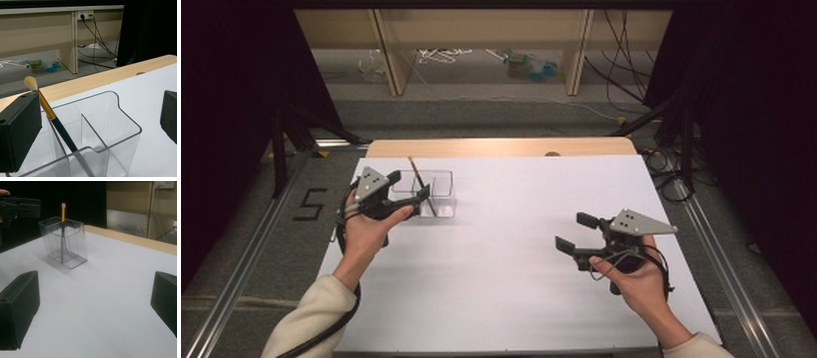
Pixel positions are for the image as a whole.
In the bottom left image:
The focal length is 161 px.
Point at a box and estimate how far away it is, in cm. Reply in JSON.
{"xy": [67, 244], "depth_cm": 36.8}
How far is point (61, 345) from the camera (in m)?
0.241
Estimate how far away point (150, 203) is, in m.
1.648
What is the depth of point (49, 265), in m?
0.434
